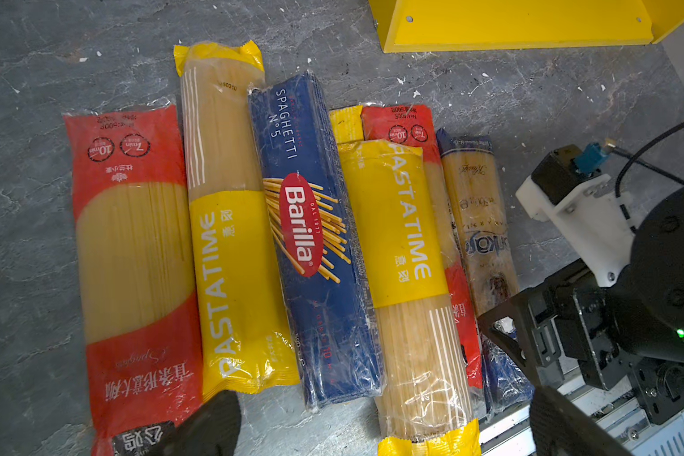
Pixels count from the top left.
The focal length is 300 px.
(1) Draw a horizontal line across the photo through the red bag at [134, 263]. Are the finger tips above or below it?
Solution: below
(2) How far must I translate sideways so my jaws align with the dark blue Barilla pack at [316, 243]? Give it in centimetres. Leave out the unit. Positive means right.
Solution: -5.3
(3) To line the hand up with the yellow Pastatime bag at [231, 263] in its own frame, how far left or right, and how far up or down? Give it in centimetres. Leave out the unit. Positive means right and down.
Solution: (-12.7, 4.3)
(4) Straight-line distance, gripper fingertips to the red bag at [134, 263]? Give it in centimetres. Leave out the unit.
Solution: 24.6
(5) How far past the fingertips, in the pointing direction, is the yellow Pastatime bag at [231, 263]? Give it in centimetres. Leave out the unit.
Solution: 15.6
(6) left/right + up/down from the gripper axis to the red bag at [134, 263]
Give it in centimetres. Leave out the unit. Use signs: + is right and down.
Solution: (-19.6, 3.5)
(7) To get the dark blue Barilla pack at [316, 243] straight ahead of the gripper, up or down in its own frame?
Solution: down
